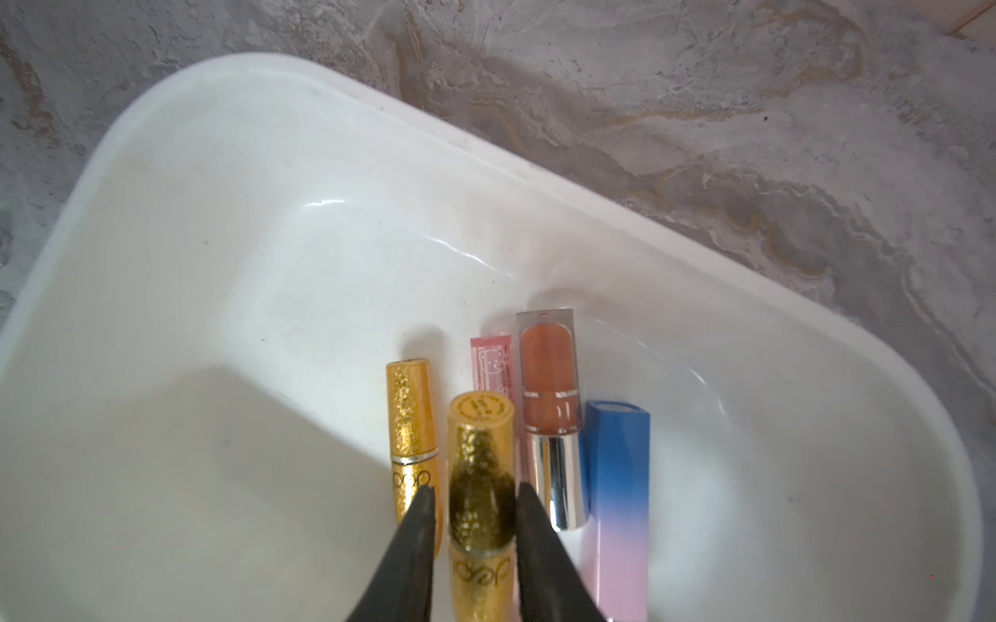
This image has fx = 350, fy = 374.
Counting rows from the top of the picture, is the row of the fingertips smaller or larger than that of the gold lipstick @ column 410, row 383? larger
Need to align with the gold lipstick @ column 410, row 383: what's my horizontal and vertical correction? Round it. 1 inch left, 0 inches up
